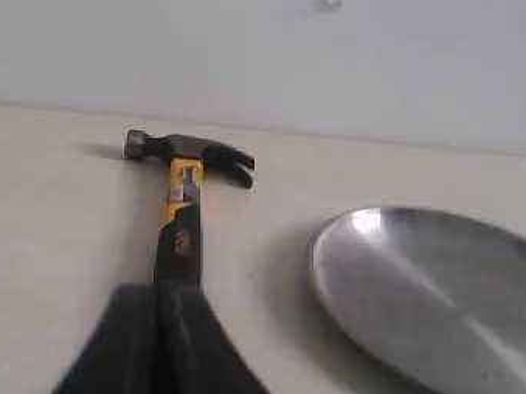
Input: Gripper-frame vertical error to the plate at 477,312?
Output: It's 203 millimeters down.
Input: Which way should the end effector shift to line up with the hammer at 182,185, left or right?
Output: Right, I think.
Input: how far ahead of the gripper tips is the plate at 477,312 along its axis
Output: Something like 315 millimeters.
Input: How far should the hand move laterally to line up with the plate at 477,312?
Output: 201 millimeters right, more or less.
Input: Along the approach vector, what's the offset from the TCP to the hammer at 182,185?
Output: Still 408 millimeters.
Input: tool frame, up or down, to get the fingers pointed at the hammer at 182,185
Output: The gripper should go down.
